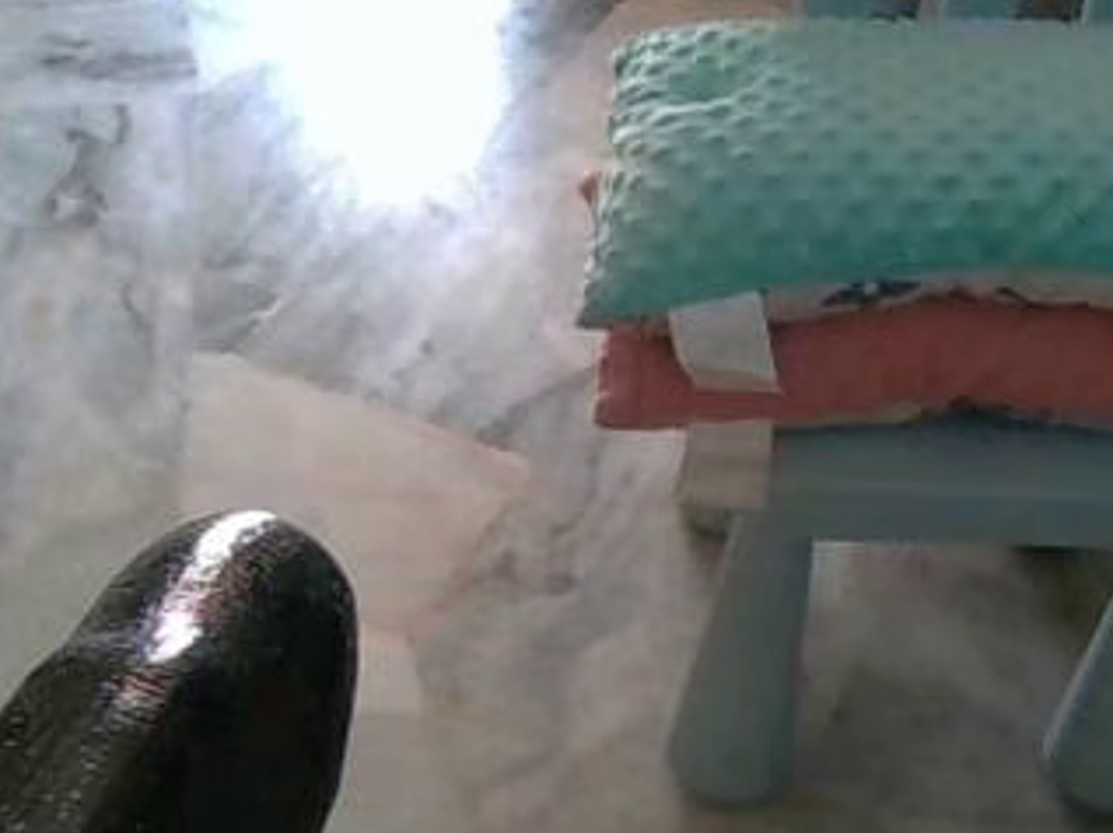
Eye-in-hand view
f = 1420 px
**What's the depth to the small white tag? Tell me briefly.**
It's about 733 mm away.

**Need depth of the teal dotted fabric pillow from the camera. Tell me briefly.**
It's about 718 mm away.

**How wide do my fingers need to spread to hold the small white tag? Tell me briefly.**
47 mm, roughly.

**dist the teal dotted fabric pillow to the small white tag? Tell me briefly.**
Roughly 166 mm in a straight line.

